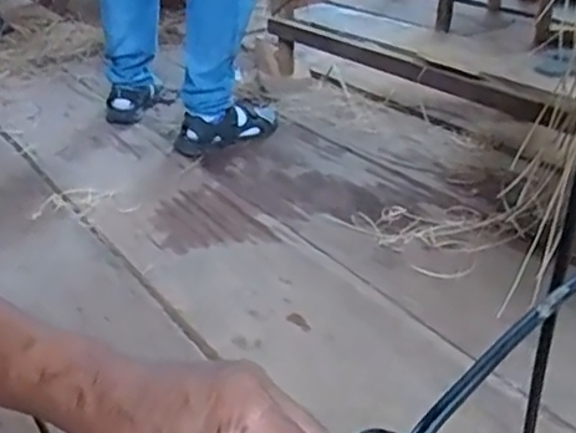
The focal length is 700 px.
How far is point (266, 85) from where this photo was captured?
1992mm

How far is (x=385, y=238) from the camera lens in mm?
1335

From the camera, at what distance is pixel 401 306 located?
1178 mm

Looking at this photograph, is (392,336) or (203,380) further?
(392,336)

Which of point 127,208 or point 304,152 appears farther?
point 304,152

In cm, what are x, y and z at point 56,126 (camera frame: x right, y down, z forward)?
(-62.3, -24.3, 183.3)

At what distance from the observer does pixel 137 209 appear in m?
1.444

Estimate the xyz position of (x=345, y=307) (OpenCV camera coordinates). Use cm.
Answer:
(9.4, 15.1, 118.0)

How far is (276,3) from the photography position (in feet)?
6.538

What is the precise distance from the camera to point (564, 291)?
1.596ft

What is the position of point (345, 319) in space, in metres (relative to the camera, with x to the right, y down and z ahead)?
(0.091, 0.165, 1.153)

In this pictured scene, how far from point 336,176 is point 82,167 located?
0.593m

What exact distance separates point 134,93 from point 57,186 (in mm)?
371

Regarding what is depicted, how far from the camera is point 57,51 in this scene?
232.0 cm

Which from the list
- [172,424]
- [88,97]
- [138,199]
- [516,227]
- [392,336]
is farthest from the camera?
[88,97]

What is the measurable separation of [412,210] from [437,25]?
1.204 metres

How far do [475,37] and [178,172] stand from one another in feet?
3.964

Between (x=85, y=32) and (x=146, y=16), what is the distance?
2.612 feet

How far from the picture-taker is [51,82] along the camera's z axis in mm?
2155

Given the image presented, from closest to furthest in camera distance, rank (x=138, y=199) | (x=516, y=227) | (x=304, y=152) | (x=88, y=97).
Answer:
(x=516, y=227)
(x=138, y=199)
(x=304, y=152)
(x=88, y=97)

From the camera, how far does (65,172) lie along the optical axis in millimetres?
1603

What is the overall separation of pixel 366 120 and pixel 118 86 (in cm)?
64.8

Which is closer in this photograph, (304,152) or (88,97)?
(304,152)
